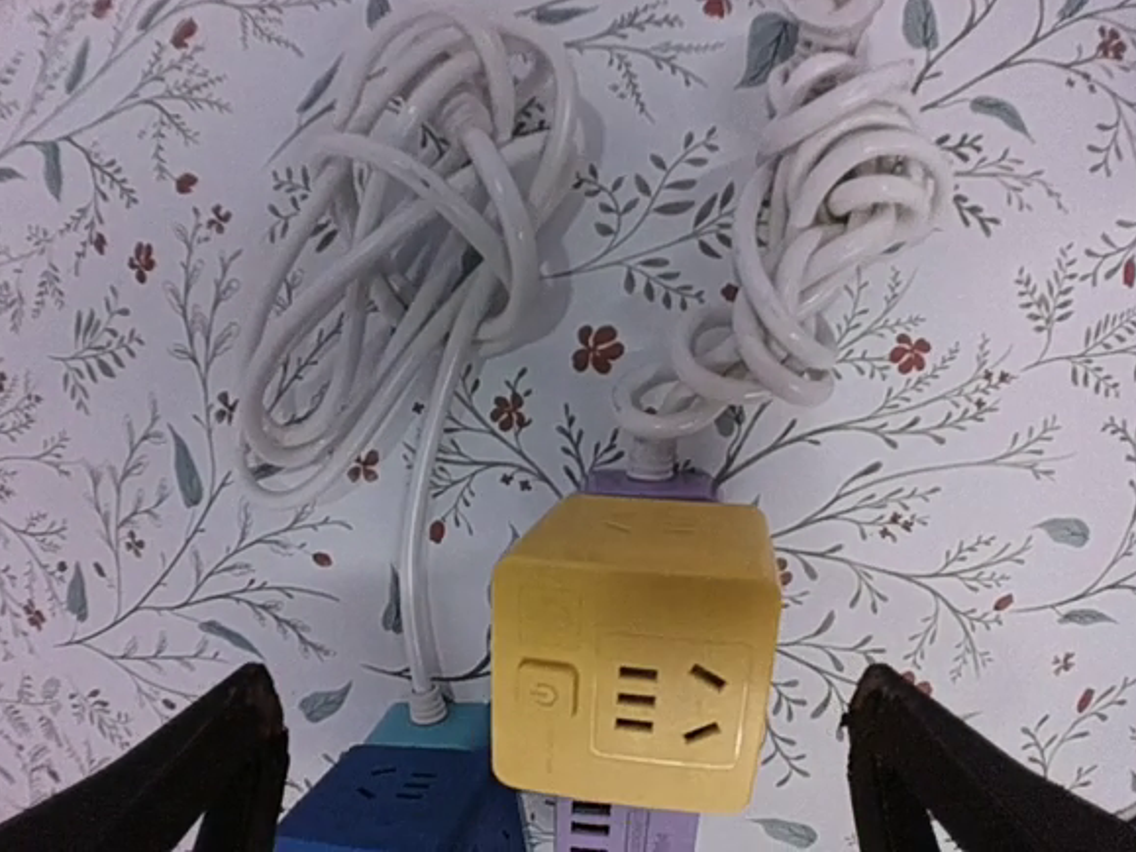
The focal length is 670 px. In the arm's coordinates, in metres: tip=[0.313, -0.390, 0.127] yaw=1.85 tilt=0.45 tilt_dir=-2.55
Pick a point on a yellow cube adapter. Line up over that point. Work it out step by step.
Yellow cube adapter: at (636, 605)
Spot straight below the gripper: (590, 631)
Error right in the picture: about 0.009 m
Error up in the picture: about 0.007 m
Picture right, in the arm's axes = (cos(yaw), sin(yaw)) = (cos(1.85), sin(1.85)) = (-0.276, 0.961)
Picture up, in the arm's axes = (-sin(yaw), cos(yaw)) = (-0.961, -0.276)
Move = error right * picture right + error up * picture up = 0.009 * (-0.276, 0.961) + 0.007 * (-0.961, -0.276) = (-0.009, 0.007) m
New position = tip + move = (0.313, -0.390) + (-0.009, 0.007) = (0.304, -0.383) m
Length of the move = sqrt((-0.009)^2 + 0.007^2) = 0.011 m
Lined up to begin with (within 0.02 m)? 0.011 < 0.02, so yes
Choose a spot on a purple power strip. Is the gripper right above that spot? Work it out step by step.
Purple power strip: at (589, 827)
Spot straight below the gripper: (590, 631)
Error right in the picture: about -0.006 m
Error up in the picture: about -0.105 m
Picture right, in the arm's axes = (cos(yaw), sin(yaw)) = (cos(1.85), sin(1.85)) = (-0.276, 0.961)
Picture up, in the arm's axes = (-sin(yaw), cos(yaw)) = (-0.961, -0.276)
Move = error right * picture right + error up * picture up = -0.006 * (-0.276, 0.961) + (-0.105) * (-0.961, -0.276) = (0.103, 0.023) m
New position = tip + move = (0.313, -0.390) + (0.103, 0.023) = (0.416, -0.367) m
Length of the move = sqrt(0.103^2 + 0.023^2) = 0.106 m
Lined up (within 0.02 m)? 0.106 >= 0.02, so no
